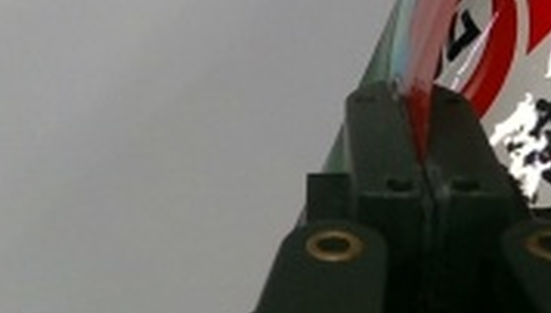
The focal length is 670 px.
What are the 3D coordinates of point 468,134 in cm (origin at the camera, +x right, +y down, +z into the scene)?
(3.0, -0.3, 10.3)

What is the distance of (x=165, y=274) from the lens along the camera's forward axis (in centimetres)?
19.2

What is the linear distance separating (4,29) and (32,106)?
0.031 m

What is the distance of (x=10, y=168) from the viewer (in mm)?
209

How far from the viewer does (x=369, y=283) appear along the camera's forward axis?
0.229 feet

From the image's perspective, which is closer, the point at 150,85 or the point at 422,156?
the point at 422,156

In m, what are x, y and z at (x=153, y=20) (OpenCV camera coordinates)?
(-0.039, -0.044, 0.219)

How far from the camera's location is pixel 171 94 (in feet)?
0.687

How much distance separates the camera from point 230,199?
19.6 centimetres

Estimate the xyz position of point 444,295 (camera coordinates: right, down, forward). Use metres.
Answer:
(0.021, 0.017, 0.083)

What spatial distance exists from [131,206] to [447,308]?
132 mm

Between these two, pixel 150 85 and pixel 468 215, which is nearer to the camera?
pixel 468 215

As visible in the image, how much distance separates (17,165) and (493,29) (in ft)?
0.475

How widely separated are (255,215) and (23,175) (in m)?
0.071

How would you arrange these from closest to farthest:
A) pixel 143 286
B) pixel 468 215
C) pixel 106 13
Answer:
pixel 468 215, pixel 143 286, pixel 106 13

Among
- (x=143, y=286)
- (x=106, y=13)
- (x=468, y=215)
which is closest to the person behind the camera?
(x=468, y=215)

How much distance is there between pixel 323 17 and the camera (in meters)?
0.211

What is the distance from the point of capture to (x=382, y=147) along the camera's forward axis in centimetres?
9.5

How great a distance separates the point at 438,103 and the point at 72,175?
122mm

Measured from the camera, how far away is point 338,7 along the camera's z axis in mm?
211

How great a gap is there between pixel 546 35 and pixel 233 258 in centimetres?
10.6

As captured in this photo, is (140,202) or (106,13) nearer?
(140,202)

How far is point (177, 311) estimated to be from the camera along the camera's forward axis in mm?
188
